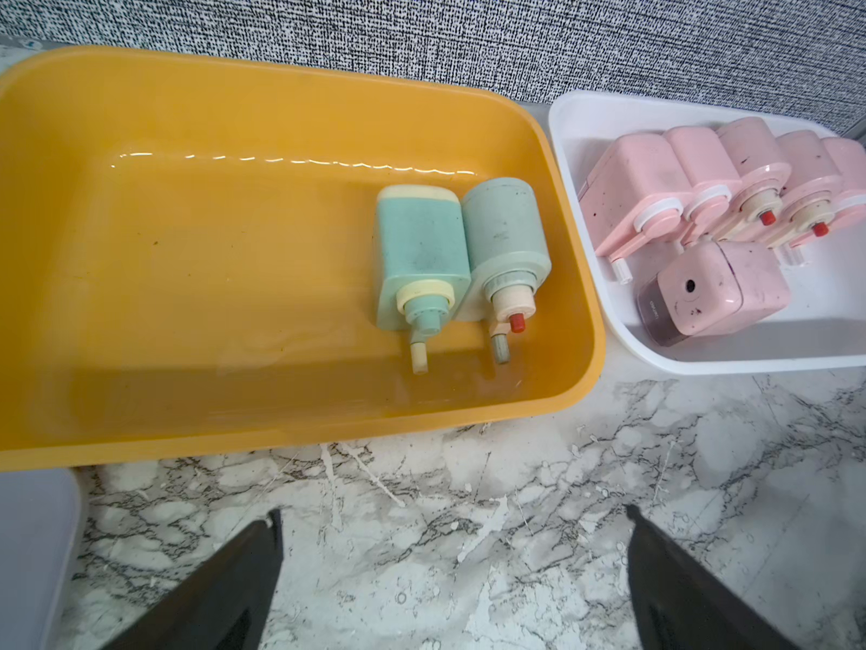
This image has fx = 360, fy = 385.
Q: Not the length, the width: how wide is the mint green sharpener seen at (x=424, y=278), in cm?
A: 5.5 cm.
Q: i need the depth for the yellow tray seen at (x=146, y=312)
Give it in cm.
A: 24.0 cm.
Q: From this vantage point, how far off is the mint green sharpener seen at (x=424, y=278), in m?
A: 0.206 m.
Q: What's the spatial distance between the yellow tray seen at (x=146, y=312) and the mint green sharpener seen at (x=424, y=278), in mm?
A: 191 mm.
